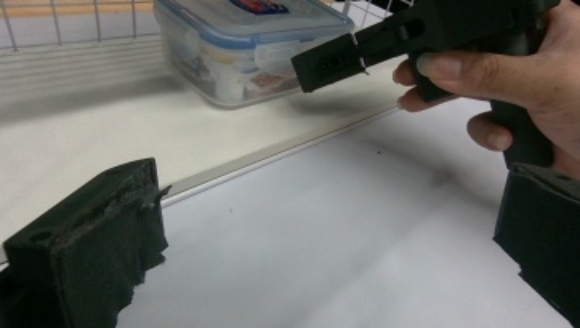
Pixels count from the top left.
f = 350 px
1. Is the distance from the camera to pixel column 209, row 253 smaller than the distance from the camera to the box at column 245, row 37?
Yes.
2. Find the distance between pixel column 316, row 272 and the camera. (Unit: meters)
0.164
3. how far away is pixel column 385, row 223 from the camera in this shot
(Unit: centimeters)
19.8
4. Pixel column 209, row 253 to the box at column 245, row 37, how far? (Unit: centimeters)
11.6
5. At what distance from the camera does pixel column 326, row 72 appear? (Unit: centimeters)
20.3
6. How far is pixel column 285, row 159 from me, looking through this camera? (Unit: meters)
0.222
